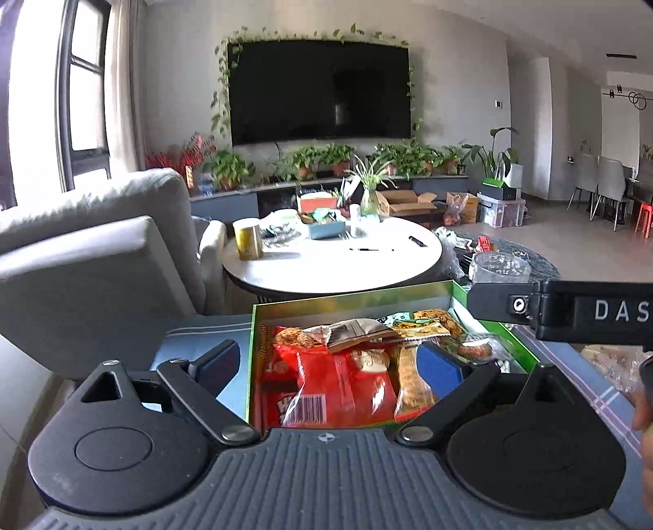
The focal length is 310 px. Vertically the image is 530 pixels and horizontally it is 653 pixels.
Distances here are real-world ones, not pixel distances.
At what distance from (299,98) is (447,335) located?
2.442 m

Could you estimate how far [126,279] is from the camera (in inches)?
16.62

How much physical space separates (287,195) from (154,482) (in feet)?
7.808

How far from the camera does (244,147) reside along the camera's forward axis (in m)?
2.281

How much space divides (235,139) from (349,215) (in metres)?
1.478

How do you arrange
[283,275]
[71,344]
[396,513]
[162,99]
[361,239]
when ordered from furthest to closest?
[162,99] → [361,239] → [283,275] → [71,344] → [396,513]

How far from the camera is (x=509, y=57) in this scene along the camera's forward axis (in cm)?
267.9

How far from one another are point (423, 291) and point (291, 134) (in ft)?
7.469

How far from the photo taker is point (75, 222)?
16.10 inches

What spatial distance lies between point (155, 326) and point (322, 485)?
0.594 metres

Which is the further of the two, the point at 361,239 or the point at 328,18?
the point at 328,18

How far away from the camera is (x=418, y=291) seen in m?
0.400

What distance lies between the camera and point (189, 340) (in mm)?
415

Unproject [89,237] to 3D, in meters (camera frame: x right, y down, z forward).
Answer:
(-0.382, -0.058, 0.387)

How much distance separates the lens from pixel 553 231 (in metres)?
2.433

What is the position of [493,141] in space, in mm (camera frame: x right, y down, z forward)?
(1660, -1300, 2473)

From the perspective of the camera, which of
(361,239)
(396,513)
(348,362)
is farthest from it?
(361,239)

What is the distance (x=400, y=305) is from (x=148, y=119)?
8.257ft

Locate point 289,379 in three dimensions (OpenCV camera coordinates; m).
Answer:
(-0.036, 0.107, 0.293)

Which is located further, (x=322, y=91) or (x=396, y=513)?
(x=322, y=91)

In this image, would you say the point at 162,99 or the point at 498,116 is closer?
the point at 162,99

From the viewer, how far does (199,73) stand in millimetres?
1902

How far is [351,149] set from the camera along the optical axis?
2.395 m
